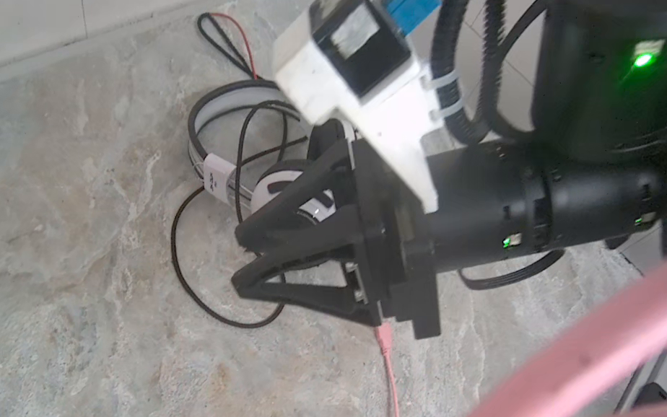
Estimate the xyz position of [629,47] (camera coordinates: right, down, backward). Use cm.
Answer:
(9.6, -4.7, -17.5)

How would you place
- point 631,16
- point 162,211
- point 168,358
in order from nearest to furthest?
point 631,16, point 168,358, point 162,211

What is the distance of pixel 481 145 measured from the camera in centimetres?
24.6

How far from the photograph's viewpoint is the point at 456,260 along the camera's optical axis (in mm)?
244

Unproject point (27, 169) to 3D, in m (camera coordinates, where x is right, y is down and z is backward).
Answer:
(-0.309, -0.034, -0.475)

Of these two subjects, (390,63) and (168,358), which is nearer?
(390,63)

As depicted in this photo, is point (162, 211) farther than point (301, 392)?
Yes

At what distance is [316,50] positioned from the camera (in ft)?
0.60

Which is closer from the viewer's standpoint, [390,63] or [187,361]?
[390,63]

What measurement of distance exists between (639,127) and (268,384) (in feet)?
1.16

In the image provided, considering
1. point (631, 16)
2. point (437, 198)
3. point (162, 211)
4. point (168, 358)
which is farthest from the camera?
point (162, 211)

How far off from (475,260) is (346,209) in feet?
0.23

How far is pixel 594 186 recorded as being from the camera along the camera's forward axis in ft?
0.75

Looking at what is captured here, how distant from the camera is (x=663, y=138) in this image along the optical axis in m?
0.20

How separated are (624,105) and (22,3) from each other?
1.937 feet

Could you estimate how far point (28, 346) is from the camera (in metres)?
0.39

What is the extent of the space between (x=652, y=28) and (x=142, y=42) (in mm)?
585

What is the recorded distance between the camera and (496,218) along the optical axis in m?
0.23

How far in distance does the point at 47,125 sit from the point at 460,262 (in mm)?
467

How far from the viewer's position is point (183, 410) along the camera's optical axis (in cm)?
40.1

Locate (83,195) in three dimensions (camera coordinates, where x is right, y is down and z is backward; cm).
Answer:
(-25.6, -1.0, -48.2)

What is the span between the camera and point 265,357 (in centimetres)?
45.3

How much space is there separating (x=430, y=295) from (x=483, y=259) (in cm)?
4.0
